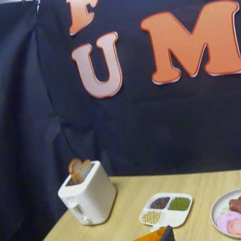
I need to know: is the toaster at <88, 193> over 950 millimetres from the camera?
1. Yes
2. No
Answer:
2. No
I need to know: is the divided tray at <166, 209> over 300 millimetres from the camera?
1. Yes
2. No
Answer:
1. Yes
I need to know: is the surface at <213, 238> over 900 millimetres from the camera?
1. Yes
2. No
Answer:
2. No
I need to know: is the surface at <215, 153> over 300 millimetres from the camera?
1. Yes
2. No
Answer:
1. Yes
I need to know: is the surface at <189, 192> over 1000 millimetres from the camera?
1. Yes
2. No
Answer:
2. No
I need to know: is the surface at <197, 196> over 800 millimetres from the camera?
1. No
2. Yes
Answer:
1. No
